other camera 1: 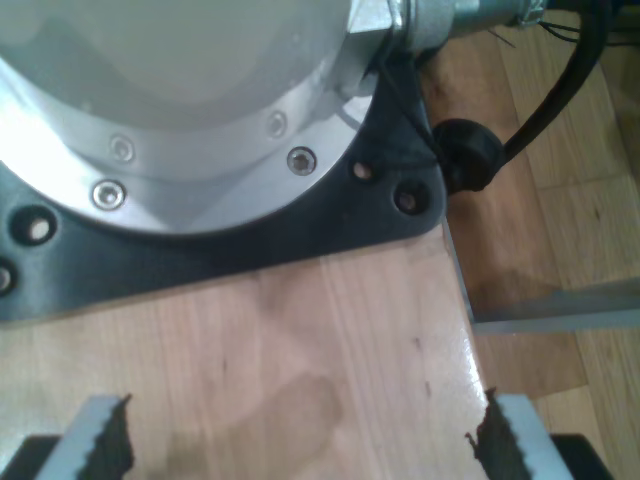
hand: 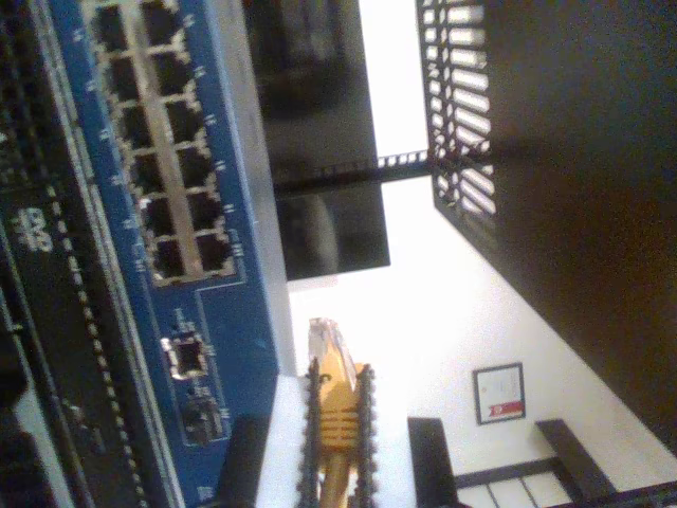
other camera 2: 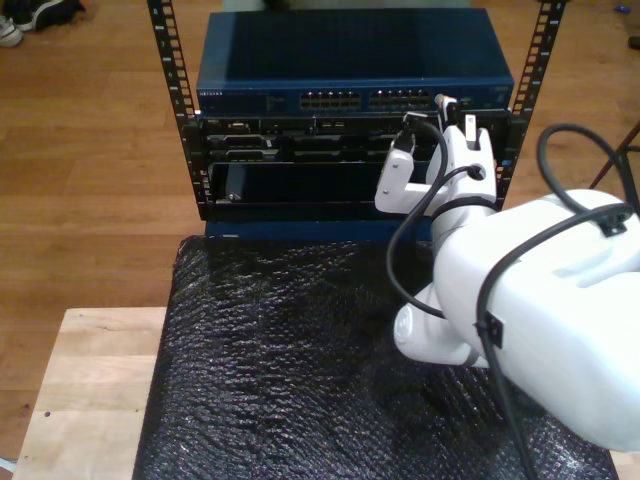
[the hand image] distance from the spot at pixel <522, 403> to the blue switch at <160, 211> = 4.76m
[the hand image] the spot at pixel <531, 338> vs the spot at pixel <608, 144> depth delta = 4.15m
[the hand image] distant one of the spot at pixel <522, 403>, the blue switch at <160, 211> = The spot at pixel <522, 403>
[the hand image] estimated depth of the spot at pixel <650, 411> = 0.29m
